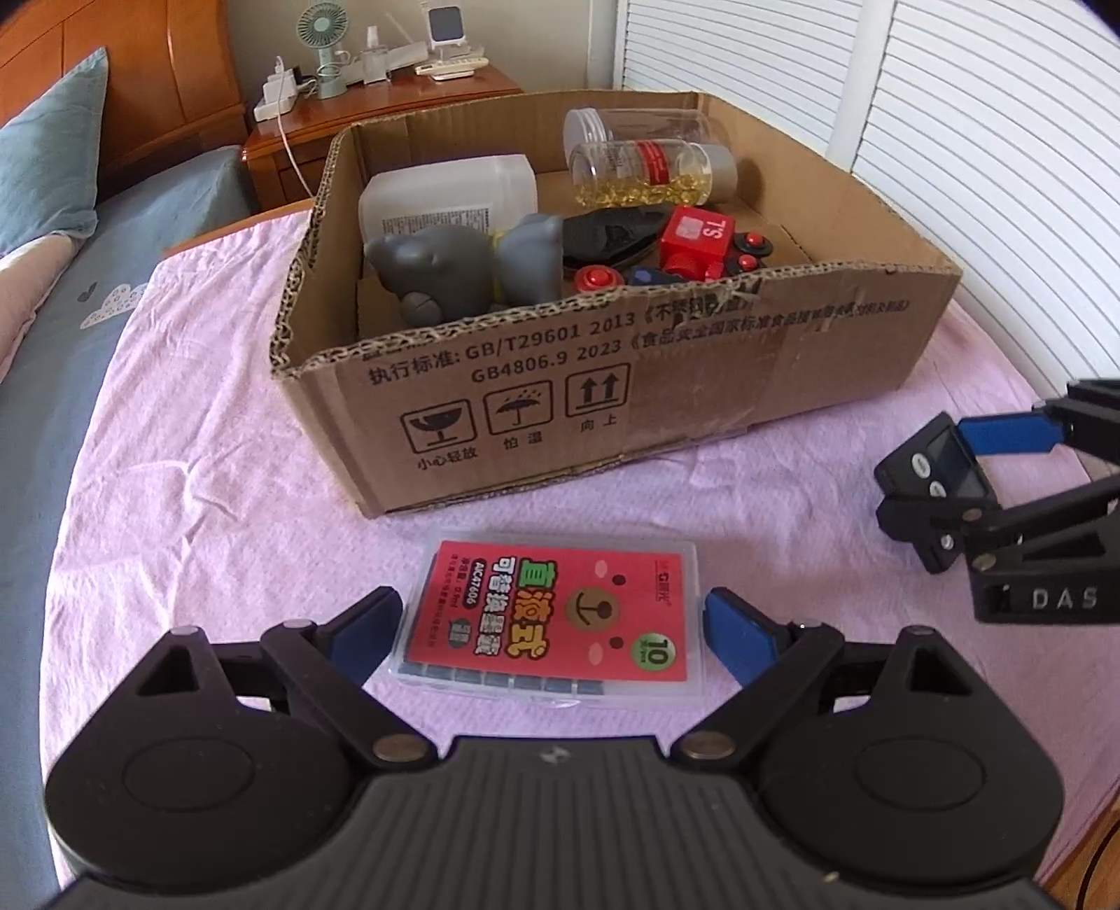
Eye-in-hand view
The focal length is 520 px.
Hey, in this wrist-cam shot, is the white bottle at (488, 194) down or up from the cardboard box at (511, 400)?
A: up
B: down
A
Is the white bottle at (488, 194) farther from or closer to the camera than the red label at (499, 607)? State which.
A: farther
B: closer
A
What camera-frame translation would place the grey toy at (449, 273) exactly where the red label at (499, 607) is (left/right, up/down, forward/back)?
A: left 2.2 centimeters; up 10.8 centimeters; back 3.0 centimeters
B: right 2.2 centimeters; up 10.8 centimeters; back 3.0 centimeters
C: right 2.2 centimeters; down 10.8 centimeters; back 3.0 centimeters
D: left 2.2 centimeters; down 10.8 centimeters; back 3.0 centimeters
C
